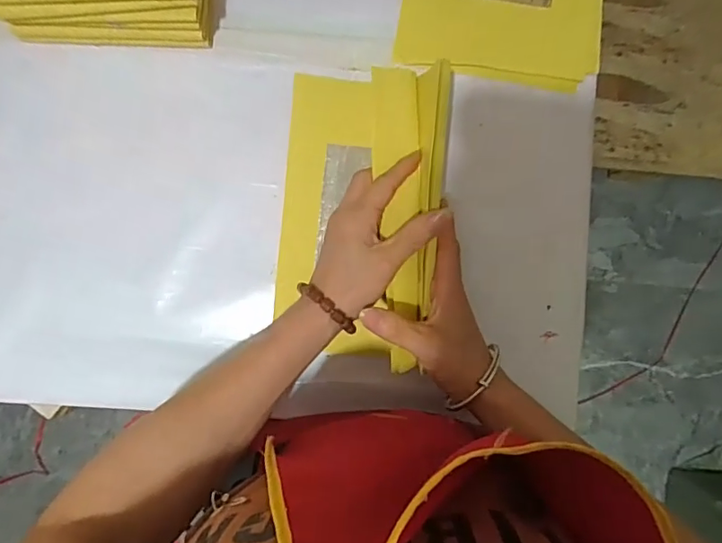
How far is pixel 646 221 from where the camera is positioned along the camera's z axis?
4.359 ft

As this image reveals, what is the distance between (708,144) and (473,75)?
1128 mm

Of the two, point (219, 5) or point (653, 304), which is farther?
point (653, 304)

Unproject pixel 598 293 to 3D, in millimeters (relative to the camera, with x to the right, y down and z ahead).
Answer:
(604, 56, 1317)

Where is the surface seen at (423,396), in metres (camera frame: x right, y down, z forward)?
(0.049, 0.099, 0.408)

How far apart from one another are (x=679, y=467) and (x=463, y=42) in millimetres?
1405

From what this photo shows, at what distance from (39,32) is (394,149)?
312 millimetres

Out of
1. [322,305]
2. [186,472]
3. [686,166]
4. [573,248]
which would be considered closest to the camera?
[186,472]

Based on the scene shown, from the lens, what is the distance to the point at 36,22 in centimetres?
41.3

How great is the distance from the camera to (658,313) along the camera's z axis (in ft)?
4.516

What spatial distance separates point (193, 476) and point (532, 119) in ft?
1.235

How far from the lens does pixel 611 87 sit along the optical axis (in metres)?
1.265

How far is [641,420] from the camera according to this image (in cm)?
134.2

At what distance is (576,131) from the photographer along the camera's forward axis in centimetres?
44.0

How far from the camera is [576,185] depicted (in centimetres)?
43.9

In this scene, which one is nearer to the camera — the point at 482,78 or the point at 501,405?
the point at 501,405

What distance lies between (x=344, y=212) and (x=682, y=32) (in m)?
1.343

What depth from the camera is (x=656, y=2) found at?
129.9 cm

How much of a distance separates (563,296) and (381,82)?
9.03 inches

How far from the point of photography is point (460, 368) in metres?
0.359

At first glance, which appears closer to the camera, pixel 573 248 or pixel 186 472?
pixel 186 472

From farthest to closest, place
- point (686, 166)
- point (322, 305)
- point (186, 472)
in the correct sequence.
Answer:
point (686, 166) > point (322, 305) > point (186, 472)

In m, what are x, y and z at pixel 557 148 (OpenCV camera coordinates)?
(0.167, -0.104, 0.440)
